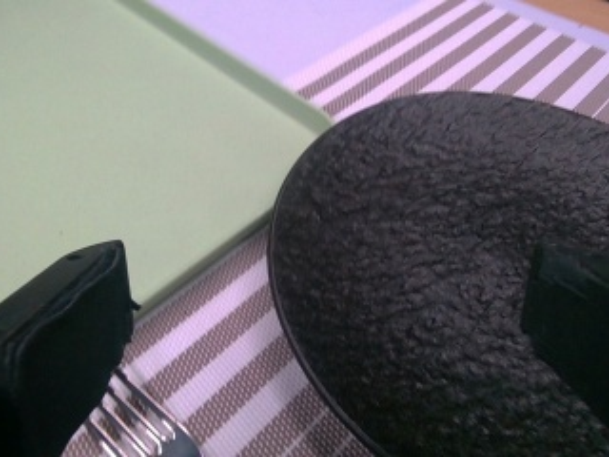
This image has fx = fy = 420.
Prompt: Check if the surface at (122,303) is closer to camera than the surface at (442,256). Answer in JSON.
Response: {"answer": true}

Prompt: Check whether the distance from the camera to the surface at (356,155) exceeds 100 millimetres. Answer in JSON.
Response: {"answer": true}

Prompt: the depth at the plate located at (457,219) (millimetres)? Roughly is fine. Answer in JSON.
Response: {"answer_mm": 202}

Prompt: At what distance from the camera does the surface at (385,88) appear (millimetres)? Roughly is fine. Answer in JSON.
Response: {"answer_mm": 279}

